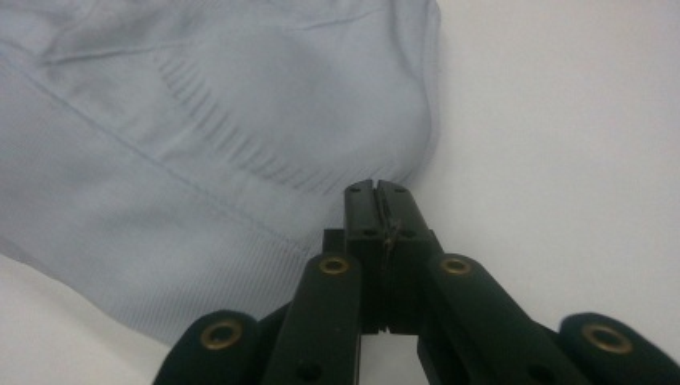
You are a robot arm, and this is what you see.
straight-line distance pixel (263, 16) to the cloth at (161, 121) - 0.085 meters
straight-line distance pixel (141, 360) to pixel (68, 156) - 0.103 meters
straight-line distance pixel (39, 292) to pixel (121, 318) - 0.051 meters
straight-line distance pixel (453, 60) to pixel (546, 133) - 0.075 meters
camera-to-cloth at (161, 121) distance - 0.175 meters
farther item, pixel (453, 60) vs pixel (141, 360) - pixel (453, 60)
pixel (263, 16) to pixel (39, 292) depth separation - 0.057 meters
